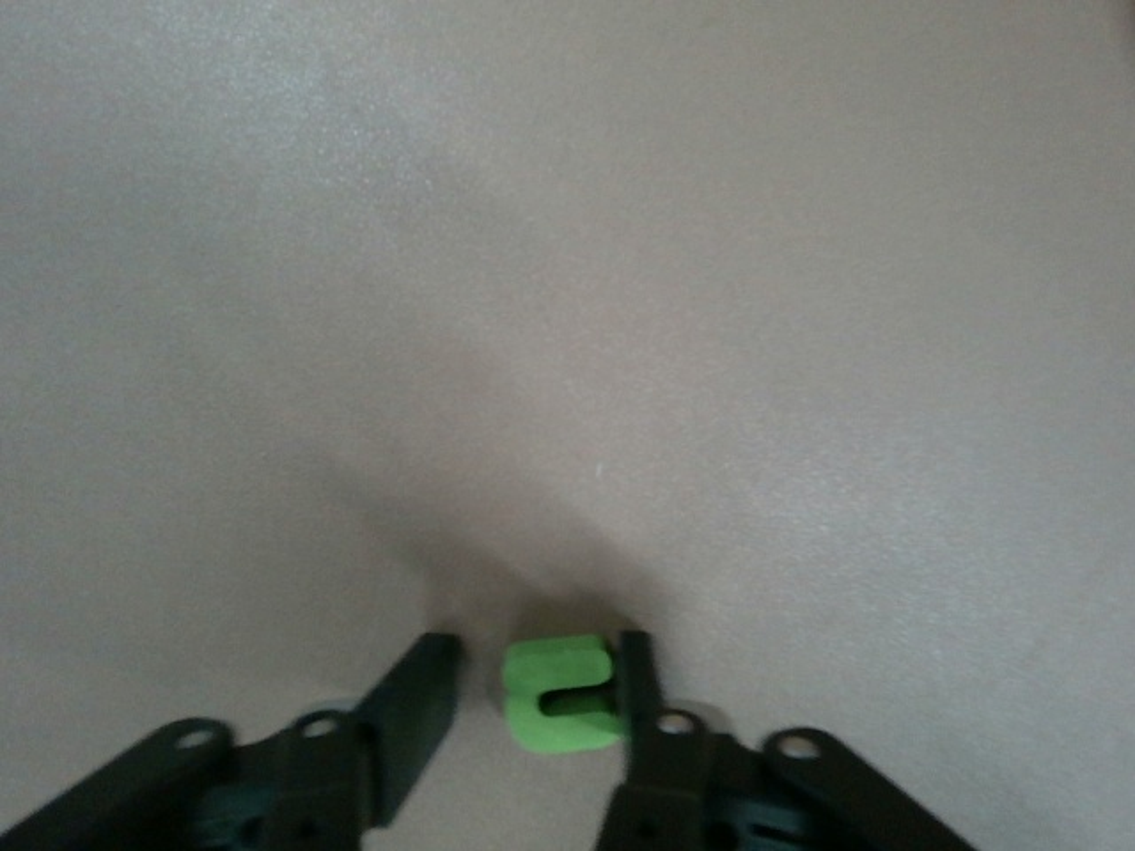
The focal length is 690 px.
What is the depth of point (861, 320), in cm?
14.8
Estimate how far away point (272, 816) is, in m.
0.09
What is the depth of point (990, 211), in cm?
14.7
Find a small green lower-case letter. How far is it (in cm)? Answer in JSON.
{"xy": [561, 722], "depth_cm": 14.6}
